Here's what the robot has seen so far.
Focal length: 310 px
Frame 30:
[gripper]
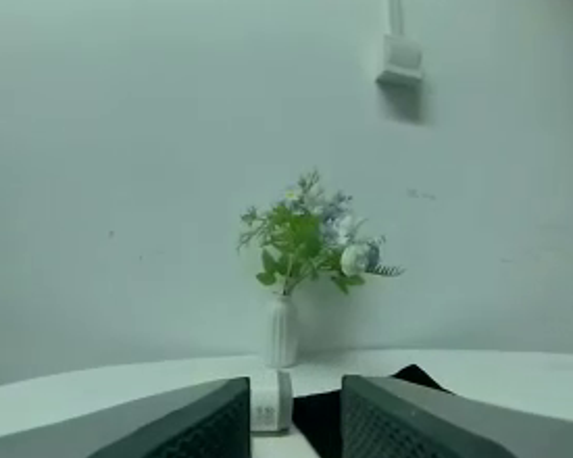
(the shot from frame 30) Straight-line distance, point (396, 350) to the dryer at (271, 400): 35.4 cm.
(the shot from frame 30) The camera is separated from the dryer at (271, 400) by 33.1 cm.
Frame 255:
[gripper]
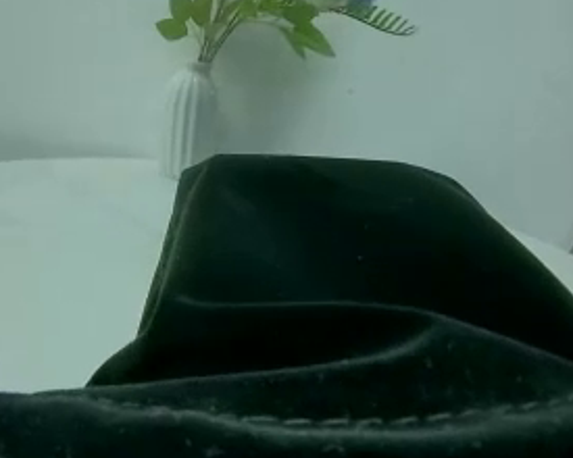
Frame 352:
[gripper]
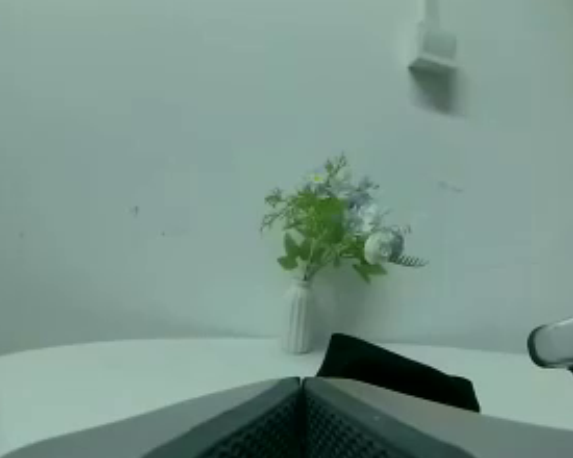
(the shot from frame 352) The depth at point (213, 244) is 55.2 cm.
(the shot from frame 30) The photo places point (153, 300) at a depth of 53.2 cm.
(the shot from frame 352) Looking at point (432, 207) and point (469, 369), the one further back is point (432, 207).
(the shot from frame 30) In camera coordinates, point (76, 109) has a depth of 50.5 cm.
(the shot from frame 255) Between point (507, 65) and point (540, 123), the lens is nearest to point (507, 65).
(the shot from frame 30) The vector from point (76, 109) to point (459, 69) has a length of 82.3 cm.
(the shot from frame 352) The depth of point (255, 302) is 56.2 cm.
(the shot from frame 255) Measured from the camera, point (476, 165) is 53.5 cm away.
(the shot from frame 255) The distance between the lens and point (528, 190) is 62.2 cm.
